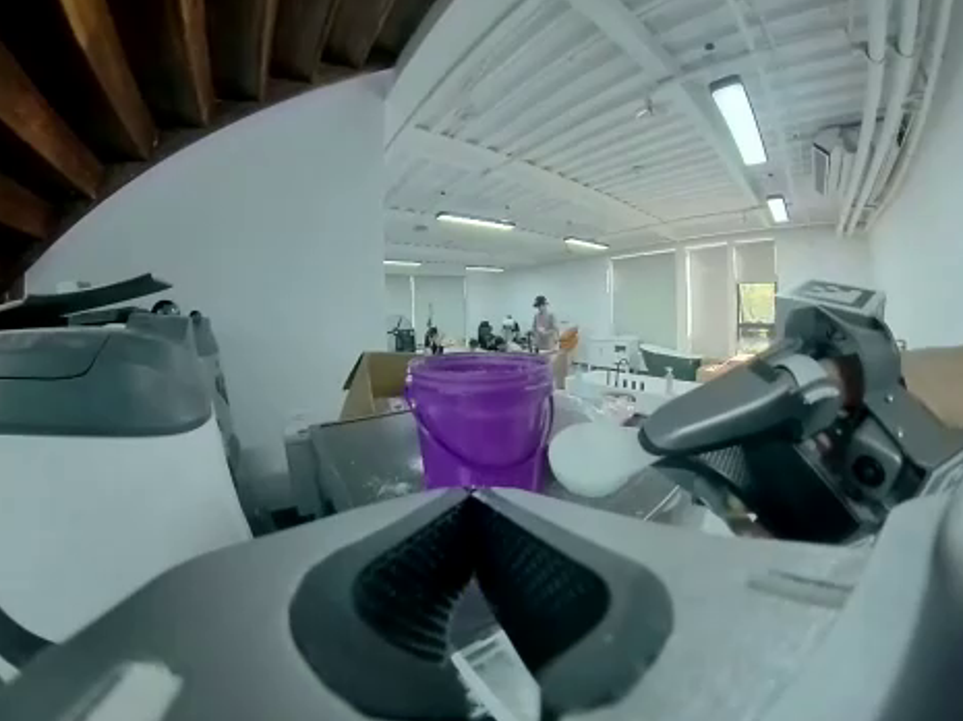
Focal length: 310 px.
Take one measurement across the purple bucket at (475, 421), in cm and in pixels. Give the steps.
Actual size ≈ 13.9 cm
Opposite edges: (414, 418), (551, 421)
Apparent size = √((551 − 414)² + (421 − 418)²) = 137 px
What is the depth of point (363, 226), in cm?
153.2
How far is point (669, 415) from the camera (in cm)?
14.0
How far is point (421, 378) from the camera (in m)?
0.30
